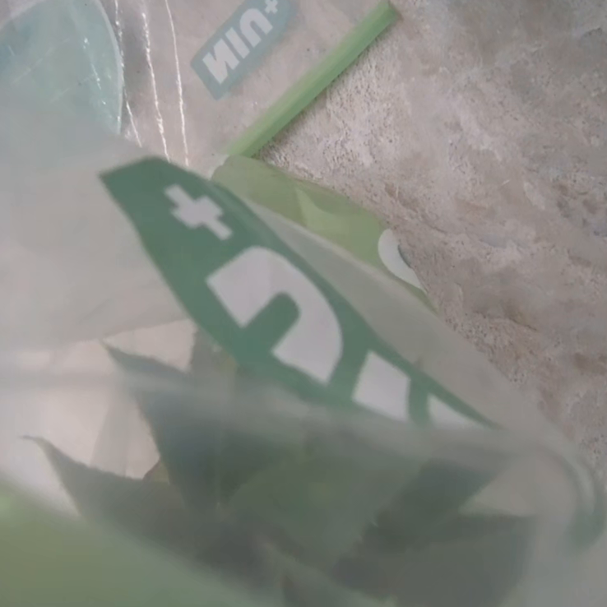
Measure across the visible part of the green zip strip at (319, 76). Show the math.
Actual size: about 12.5 cm
Opposite edges: (236, 156), (392, 7)
Apparent size = sqrt((392 - 236)^2 + (156 - 7)^2) = 216 px
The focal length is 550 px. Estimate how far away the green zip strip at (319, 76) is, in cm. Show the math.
Depth = focal length * actual size / apparent size = 550 * 12.5 / 216 = 31.8 cm
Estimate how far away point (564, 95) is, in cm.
31.6
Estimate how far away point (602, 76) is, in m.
0.316
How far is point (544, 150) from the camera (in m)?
0.313
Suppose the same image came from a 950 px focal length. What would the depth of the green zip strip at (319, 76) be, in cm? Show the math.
Depth = focal length * actual size / apparent size = 950 * 12.5 / 216 = 55.0 cm
